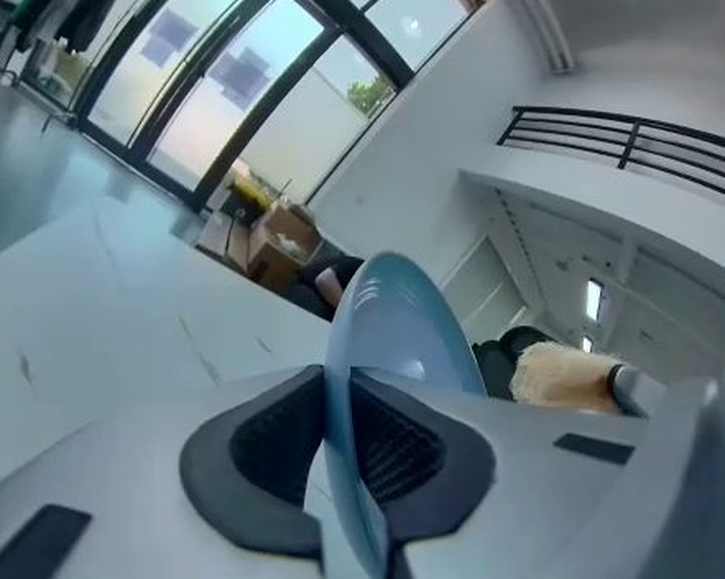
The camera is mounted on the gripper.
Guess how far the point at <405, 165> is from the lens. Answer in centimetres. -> 248.5 cm.
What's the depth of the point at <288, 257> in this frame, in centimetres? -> 176.7 cm.
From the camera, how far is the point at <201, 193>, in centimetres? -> 201.2 cm.
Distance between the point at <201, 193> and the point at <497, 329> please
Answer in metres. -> 5.941 m.
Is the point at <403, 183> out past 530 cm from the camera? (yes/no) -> No.
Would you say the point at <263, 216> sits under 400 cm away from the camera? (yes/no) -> Yes.
